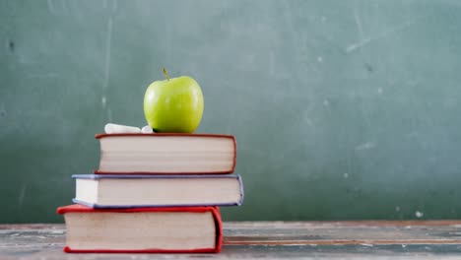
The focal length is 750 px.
- What depth would a depth sensor at the camera report for the bottom book at 142,229?
- 86.3 cm
- What depth would a depth sensor at the camera report for the book at 157,190?
- 87.0 cm
- What depth would a depth sensor at the camera report for the top book at 166,154?
- 87.8 cm
- What depth would a depth sensor at the camera report for the piece of chalk at 120,129?
- 92.9 cm
